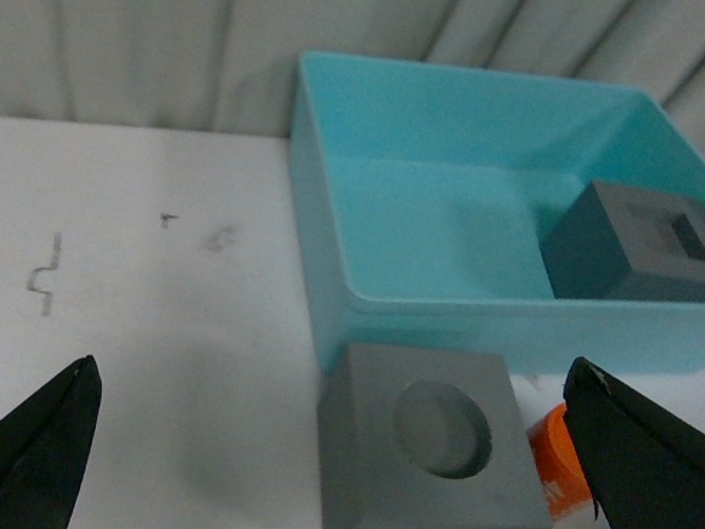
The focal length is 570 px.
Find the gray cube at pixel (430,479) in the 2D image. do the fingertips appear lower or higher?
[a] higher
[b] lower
[a]
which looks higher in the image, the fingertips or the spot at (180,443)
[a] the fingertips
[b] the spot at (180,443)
[a]
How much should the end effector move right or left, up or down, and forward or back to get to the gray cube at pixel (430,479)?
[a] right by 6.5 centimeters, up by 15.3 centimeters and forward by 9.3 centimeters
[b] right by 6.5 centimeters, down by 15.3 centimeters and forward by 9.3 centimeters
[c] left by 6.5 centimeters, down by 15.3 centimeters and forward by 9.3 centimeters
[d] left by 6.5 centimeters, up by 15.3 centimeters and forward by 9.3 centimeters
[b]
